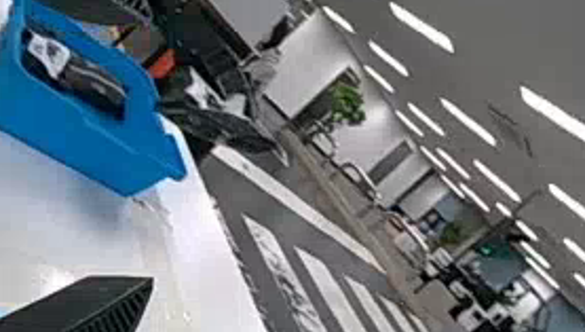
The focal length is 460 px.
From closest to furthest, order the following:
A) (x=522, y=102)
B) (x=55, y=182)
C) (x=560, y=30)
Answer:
(x=55, y=182) < (x=560, y=30) < (x=522, y=102)

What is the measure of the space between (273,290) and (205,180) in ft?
3.344

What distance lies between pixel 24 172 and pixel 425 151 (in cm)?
886.3

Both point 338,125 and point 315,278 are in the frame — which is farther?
point 338,125

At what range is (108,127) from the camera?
712 mm

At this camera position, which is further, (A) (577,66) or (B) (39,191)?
(A) (577,66)

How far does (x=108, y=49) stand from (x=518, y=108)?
528.1cm

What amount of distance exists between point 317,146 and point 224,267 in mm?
8251

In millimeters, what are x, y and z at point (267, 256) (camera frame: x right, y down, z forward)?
(-179, 657, 3378)

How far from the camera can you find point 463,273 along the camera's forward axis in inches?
355.39

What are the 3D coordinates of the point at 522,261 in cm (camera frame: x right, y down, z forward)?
(482.3, 199.1, 939.6)

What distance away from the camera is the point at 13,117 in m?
0.493

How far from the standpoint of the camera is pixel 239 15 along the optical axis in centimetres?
190.4

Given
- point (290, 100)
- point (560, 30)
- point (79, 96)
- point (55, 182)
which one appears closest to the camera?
point (55, 182)

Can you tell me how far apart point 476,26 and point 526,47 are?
0.669 m

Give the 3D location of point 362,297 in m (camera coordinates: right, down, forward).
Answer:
(0.727, 1.354, 4.770)

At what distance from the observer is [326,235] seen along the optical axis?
18.503 feet

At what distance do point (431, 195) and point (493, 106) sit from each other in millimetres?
3362

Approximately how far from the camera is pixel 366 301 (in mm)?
4725

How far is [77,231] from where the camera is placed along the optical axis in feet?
1.574

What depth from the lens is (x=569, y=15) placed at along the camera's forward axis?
3.151 metres

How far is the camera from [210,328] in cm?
53.3

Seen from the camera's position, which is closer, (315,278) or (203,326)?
(203,326)
